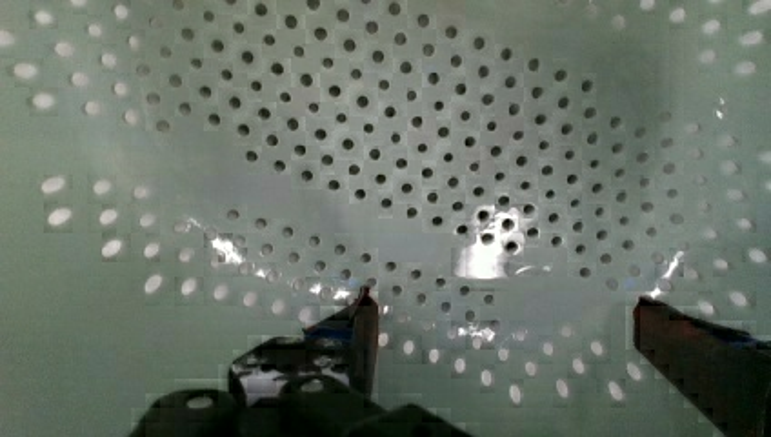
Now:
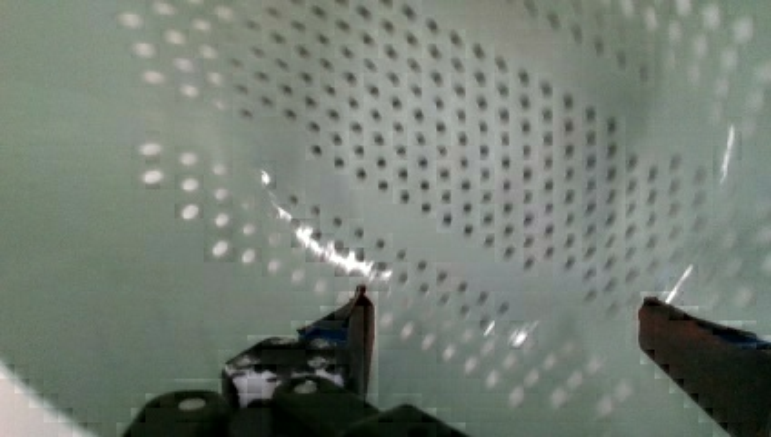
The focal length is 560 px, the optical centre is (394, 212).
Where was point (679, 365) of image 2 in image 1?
on the gripper
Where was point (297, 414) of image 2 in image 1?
on the gripper
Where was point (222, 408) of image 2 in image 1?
on the gripper
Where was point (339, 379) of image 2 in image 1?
on the gripper
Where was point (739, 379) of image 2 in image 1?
on the gripper
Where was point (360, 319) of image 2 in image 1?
on the gripper
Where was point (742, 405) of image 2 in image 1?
on the gripper
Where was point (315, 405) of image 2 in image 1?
on the gripper
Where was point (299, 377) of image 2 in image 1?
on the gripper
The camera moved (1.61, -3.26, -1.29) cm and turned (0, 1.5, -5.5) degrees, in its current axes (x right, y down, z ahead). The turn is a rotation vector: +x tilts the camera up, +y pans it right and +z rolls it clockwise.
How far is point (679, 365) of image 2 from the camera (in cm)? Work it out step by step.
Match in image 1: it moves with the camera, so can't triangulate
Depth by eye: about 14.9 cm
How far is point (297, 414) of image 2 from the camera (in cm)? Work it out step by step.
Match in image 1: it moves with the camera, so can't triangulate
Depth by eye: about 9.6 cm
